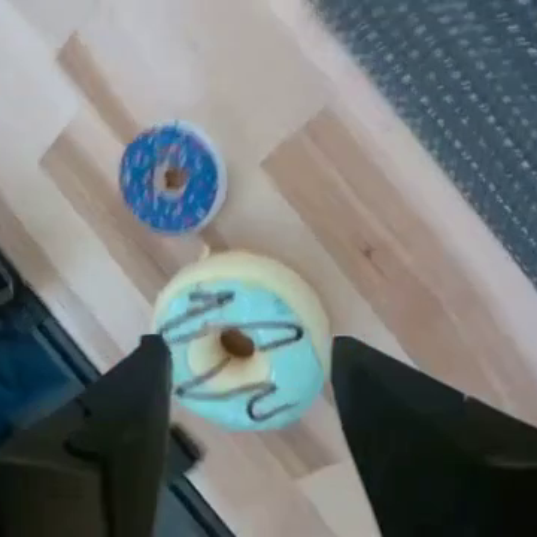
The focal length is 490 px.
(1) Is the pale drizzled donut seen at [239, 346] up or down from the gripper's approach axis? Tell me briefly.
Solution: The gripper should go down.
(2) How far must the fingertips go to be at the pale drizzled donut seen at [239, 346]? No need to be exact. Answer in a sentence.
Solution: The pale drizzled donut seen at [239, 346] is located 0.11 meters from the end effector's fingertips.
